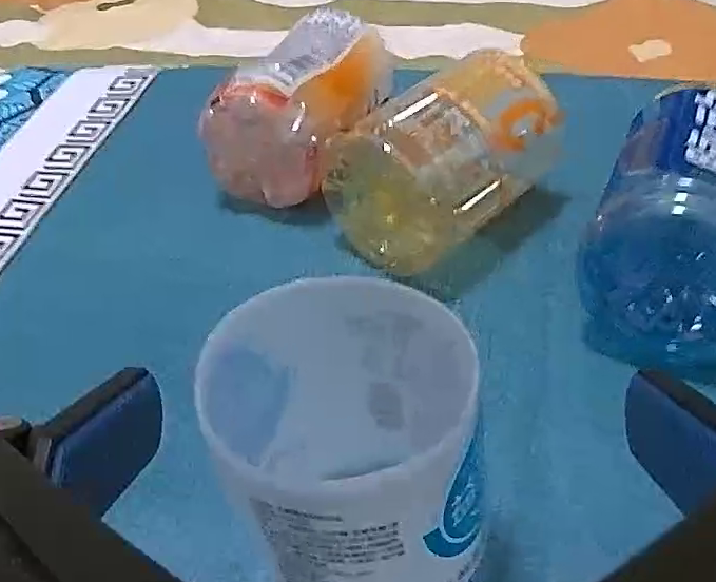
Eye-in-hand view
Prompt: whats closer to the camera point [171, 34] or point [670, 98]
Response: Of point [171, 34] and point [670, 98], nearest the camera position is point [670, 98].

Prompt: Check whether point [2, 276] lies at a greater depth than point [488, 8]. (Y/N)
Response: N.

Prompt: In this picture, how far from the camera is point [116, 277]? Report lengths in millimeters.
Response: As far as I can tell, point [116, 277] is 311 mm from the camera.

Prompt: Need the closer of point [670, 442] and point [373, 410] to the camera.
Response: Weighing point [670, 442] against point [373, 410] for camera distance, the nearer is point [670, 442].

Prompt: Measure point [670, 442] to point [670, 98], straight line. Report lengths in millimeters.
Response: Straight-line distance, point [670, 442] to point [670, 98]: 184 mm.

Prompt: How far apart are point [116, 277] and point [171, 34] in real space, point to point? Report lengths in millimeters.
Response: The distance from point [116, 277] to point [171, 34] is 703 mm.

